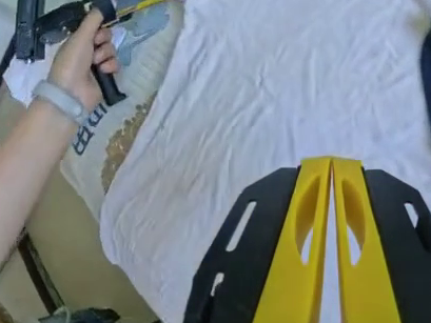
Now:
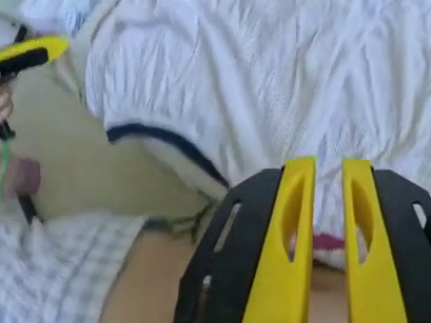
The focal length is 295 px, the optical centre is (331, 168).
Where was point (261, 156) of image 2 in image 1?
out of view
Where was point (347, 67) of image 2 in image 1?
out of view
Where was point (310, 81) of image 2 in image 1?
out of view
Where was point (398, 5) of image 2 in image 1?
out of view
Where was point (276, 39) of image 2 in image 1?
out of view
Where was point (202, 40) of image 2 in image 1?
hidden
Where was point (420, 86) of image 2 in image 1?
out of view
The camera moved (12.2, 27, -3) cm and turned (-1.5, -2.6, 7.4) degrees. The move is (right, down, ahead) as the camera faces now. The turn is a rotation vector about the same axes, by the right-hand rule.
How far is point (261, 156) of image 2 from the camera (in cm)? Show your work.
Match in image 1: out of view, so can't triangulate
Depth by eye ≈ 28.6 cm
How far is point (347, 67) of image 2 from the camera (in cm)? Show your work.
Match in image 1: out of view, so can't triangulate
Depth by eye ≈ 26.5 cm
